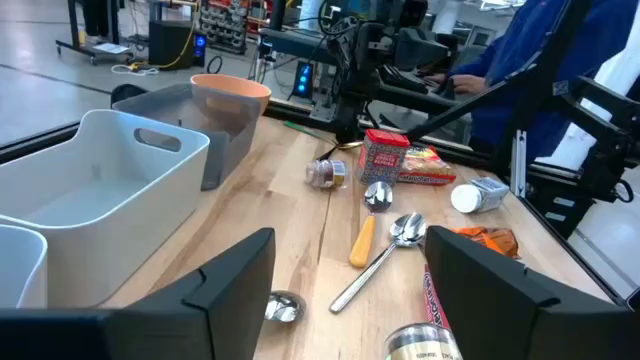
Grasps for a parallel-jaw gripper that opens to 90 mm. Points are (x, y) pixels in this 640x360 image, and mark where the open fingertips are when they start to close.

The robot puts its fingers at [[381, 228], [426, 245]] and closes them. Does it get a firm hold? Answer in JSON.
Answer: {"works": true}

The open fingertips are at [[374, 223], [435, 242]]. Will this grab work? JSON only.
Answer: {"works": true}

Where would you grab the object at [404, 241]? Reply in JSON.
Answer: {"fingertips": [[382, 217], [433, 254]]}

